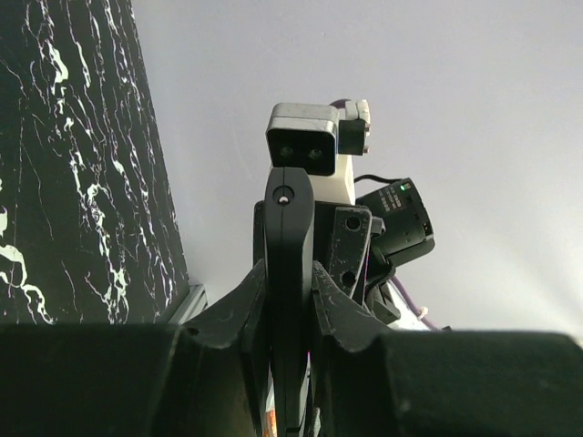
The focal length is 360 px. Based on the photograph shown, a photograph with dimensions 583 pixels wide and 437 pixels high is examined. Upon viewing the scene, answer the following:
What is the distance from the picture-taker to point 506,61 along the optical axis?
26.69 inches

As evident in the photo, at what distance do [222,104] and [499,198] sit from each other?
604 millimetres

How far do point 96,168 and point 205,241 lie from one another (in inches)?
14.29

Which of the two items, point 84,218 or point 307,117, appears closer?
point 307,117

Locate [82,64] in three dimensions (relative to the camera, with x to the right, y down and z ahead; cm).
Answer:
(-25.5, -19.2, 42.6)

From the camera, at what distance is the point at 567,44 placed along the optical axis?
2.198 feet

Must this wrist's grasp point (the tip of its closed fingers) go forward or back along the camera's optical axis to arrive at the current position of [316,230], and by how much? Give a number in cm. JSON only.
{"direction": "forward", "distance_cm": 7.5}

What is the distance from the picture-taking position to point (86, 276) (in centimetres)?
37.8

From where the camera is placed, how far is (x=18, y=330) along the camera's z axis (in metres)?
0.034

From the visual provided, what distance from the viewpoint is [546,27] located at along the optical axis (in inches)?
26.12

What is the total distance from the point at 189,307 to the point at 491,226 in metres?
0.648

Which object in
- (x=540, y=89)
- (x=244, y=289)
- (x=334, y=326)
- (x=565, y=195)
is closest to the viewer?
(x=334, y=326)

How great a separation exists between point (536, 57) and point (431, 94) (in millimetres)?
206

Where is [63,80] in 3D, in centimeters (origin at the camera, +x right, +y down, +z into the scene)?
(-25.2, -15.5, 38.5)

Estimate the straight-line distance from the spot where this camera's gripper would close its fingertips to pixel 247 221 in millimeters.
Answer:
618

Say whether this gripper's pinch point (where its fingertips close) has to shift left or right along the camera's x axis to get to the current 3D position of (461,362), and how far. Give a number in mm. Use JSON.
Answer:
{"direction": "right", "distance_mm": 17}

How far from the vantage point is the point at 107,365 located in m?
0.032

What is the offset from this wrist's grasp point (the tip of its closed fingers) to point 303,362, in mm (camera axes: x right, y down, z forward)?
(6, 28, -32)

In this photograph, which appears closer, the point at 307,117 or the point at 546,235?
the point at 307,117

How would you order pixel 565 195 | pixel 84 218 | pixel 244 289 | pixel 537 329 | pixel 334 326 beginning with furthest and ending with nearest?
pixel 537 329 → pixel 565 195 → pixel 84 218 → pixel 244 289 → pixel 334 326

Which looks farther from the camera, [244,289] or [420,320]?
[420,320]

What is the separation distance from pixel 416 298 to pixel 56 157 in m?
0.716

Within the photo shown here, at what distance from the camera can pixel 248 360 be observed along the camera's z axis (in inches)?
2.99

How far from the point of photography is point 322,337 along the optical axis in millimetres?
75

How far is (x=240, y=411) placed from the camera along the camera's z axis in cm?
7.0

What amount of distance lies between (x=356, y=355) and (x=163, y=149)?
0.749 metres

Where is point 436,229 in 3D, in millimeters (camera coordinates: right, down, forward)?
(308, 17, 757)
